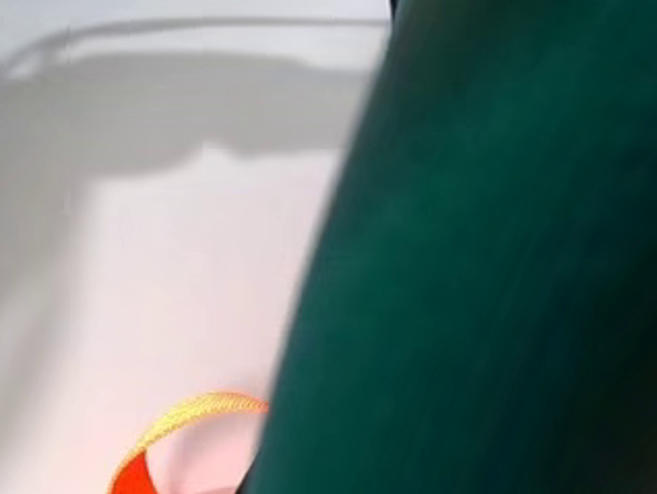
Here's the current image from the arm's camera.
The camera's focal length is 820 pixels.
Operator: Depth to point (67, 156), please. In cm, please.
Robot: Its depth is about 31.7cm.
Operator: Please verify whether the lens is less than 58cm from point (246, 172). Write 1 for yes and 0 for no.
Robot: 1
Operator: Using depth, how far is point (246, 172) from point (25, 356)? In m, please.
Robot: About 0.107m, straight-line.
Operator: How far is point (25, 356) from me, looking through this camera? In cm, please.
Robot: The depth is 25.2cm.
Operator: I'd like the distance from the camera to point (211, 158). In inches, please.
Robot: Roughly 12.5in from the viewpoint.
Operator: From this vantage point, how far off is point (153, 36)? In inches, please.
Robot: Point (153, 36) sits about 14.7in away.
